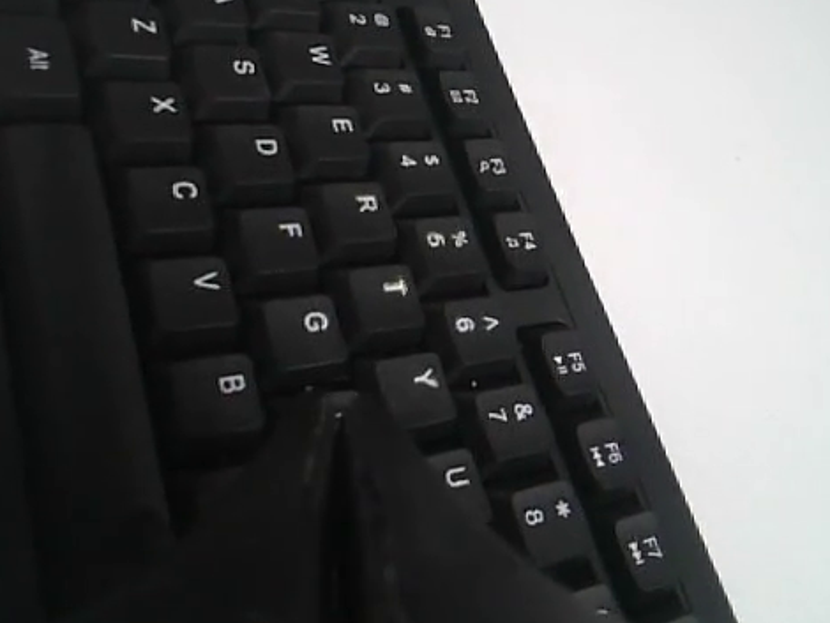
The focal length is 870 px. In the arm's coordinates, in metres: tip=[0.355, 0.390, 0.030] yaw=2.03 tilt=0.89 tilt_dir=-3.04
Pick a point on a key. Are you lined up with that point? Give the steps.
Key: at (22, 62)
Spot straight below the gripper: (271, 532)
Gap right in the image ≈ -0.050 m
Gap up in the image ≈ 0.079 m
Image right, in the arm's axes = (cos(yaw), sin(yaw)) = (cos(2.03), sin(2.03)) = (-0.443, 0.896)
Image up, in the arm's axes = (-sin(yaw), cos(yaw)) = (-0.896, -0.443)
Move = gap right × image right + gap up × image up = -0.050 × (-0.443, 0.896) + 0.079 × (-0.896, -0.443) = (-0.049, -0.080) m
Goal = tip + move = (0.355, 0.390) + (-0.049, -0.080) = (0.306, 0.310) m
Distance to move = √((-0.049)² + (-0.080)²) = 0.094 m
Lined up (within 0.02 m)? 0.094 ≥ 0.02, so no
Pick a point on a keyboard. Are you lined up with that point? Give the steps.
Keyboard: at (191, 159)
Spot straight below the gripper: (271, 532)
Gap right in the image ≈ -0.017 m
Gap up in the image ≈ 0.069 m
Image right, in the arm's axes = (cos(yaw), sin(yaw)) = (cos(2.03), sin(2.03)) = (-0.443, 0.896)
Image up, in the arm's axes = (-sin(yaw), cos(yaw)) = (-0.896, -0.443)
Move = gap right × image right + gap up × image up = -0.017 × (-0.443, 0.896) + 0.069 × (-0.896, -0.443) = (-0.054, -0.046) m
Goal = tip + move = (0.355, 0.390) + (-0.054, -0.046) = (0.301, 0.344) m
Distance to move = √((-0.054)² + (-0.046)²) = 0.071 m
Lined up (within 0.02 m)? 0.071 ≥ 0.02, so no
